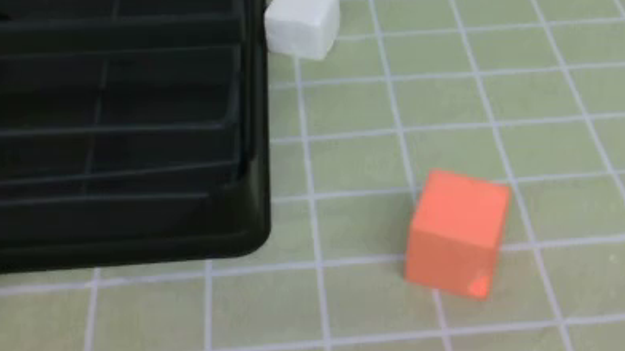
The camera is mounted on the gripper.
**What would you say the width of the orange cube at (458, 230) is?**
3.8 cm

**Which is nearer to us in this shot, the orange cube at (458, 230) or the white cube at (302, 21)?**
the orange cube

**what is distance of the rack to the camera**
48.8 cm

